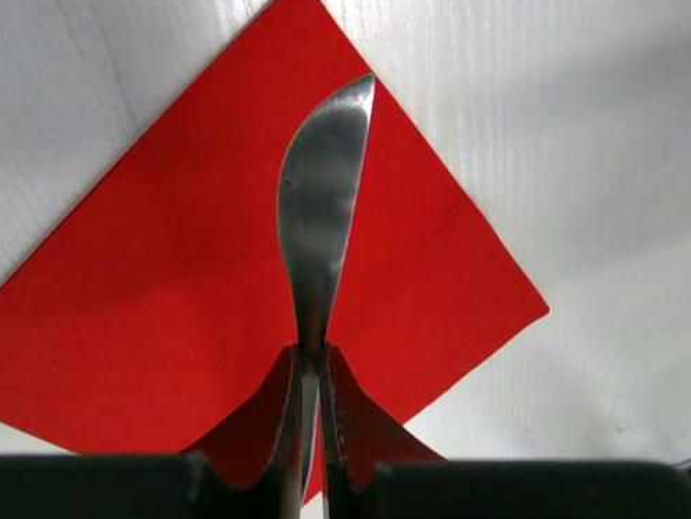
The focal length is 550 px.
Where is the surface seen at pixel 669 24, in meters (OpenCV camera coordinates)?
(0.126, -0.091, 0.222)

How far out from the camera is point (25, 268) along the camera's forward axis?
0.611ft

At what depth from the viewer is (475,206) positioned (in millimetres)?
237

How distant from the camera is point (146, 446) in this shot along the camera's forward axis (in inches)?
9.76

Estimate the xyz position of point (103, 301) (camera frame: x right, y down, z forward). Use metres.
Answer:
(-0.093, 0.016, 0.203)

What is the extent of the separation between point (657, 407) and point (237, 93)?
0.361 m

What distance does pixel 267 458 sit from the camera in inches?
2.83

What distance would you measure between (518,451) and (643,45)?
0.249 meters

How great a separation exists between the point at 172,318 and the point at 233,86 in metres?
0.094

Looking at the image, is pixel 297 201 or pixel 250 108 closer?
pixel 297 201

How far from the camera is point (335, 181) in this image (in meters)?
0.127

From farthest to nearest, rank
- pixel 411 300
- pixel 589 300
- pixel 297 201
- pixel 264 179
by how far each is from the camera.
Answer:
pixel 589 300, pixel 411 300, pixel 264 179, pixel 297 201

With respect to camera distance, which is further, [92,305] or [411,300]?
[411,300]

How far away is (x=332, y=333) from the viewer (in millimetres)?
248

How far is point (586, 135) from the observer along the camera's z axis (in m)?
0.237

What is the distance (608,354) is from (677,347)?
0.186 feet

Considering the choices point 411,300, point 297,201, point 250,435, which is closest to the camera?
point 250,435

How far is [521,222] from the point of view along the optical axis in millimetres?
251

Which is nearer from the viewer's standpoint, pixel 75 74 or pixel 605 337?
pixel 75 74

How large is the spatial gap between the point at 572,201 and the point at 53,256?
0.218 meters

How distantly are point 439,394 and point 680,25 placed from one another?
0.197m

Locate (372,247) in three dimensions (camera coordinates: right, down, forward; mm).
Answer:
(11, -5, 230)

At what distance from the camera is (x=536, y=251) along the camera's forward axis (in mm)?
263
